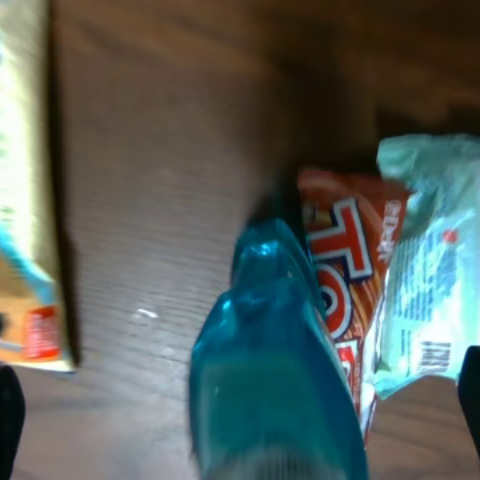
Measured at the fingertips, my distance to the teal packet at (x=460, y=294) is 5.0 inches.
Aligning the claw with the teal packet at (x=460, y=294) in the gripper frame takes 3.7 inches right and 0.9 inches down.
